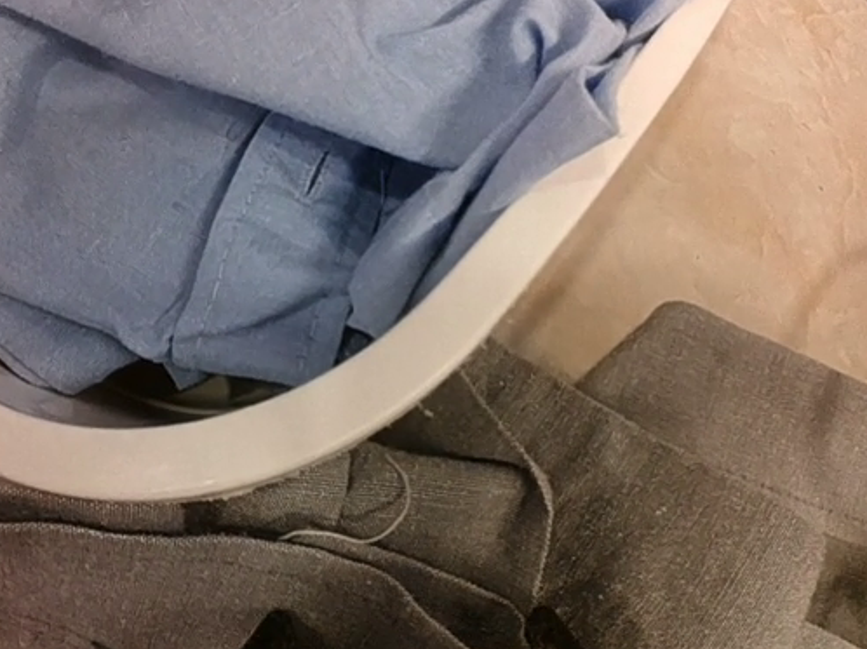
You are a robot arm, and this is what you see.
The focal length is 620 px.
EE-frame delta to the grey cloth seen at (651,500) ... 4.6 centimeters right / 1.2 centimeters up / 1.9 centimeters forward.
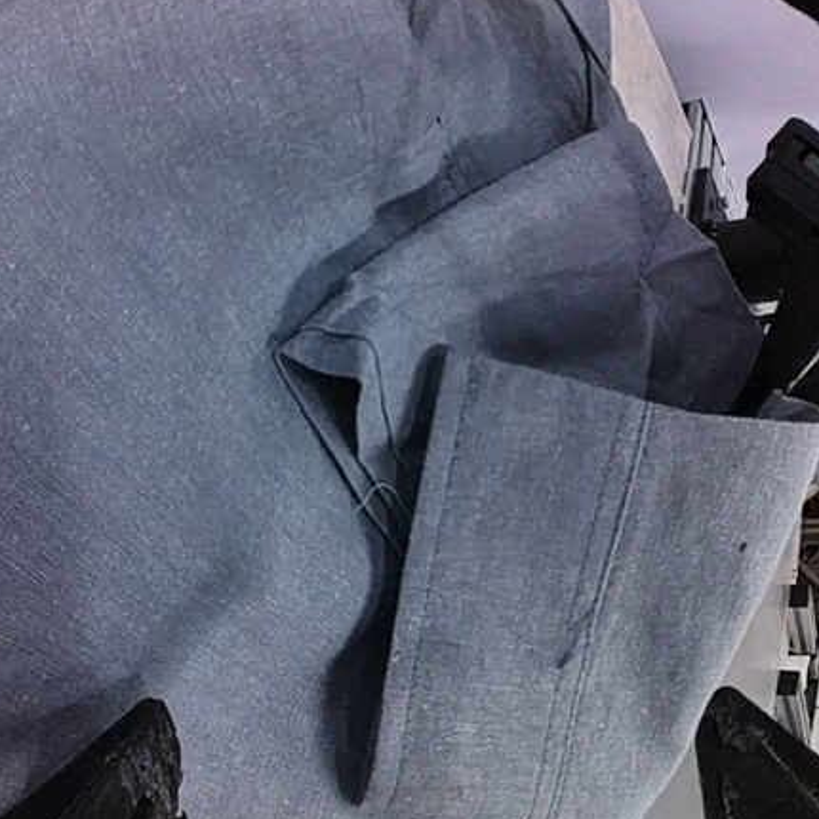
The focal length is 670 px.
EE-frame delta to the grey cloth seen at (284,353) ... 3.0 centimeters left / 3.7 centimeters up / 6.3 centimeters forward.
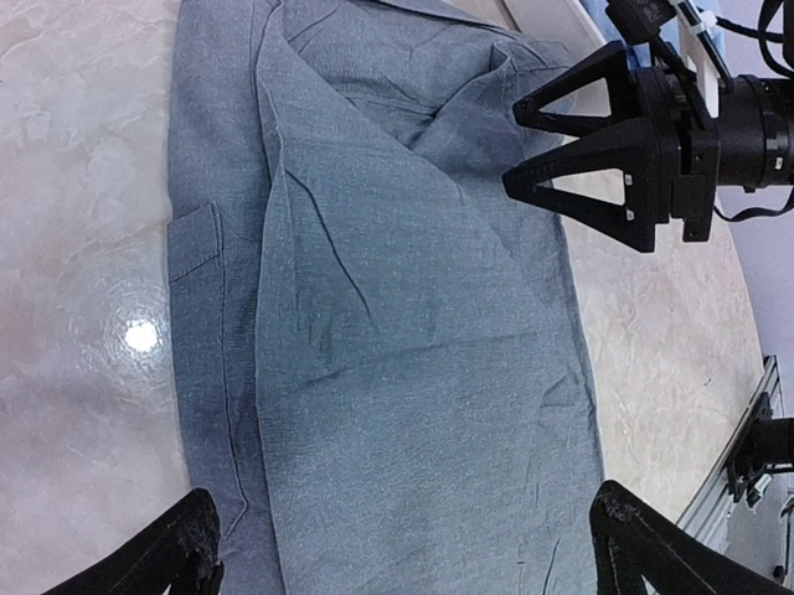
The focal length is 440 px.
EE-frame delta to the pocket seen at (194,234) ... 9.6 centimeters left / 3.1 centimeters up / 12.0 centimeters forward.
